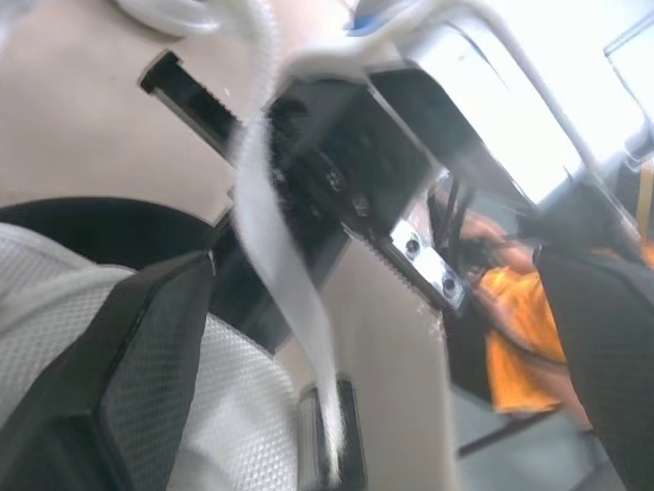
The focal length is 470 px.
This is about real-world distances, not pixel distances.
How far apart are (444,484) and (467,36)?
199 millimetres

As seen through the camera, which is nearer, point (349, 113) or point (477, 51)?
point (477, 51)

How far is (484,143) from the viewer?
0.084 meters

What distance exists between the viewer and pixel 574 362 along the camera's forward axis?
8.1 centimetres

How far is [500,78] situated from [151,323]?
0.070 metres

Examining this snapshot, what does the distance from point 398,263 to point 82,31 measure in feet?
0.546

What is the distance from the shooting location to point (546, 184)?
8.8cm

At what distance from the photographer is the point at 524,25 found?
77 mm

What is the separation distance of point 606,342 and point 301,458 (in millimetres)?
68

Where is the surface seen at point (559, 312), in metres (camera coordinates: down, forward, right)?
(0.013, 0.087, 0.044)

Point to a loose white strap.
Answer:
(293, 283)

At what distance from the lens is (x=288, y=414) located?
0.354 ft

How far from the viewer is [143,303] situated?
0.231 ft

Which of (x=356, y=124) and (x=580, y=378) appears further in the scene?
(x=356, y=124)

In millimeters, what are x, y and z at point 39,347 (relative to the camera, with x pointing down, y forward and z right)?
(18, 81, -50)

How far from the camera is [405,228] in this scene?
0.128 m

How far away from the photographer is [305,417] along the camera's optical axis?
0.108 meters
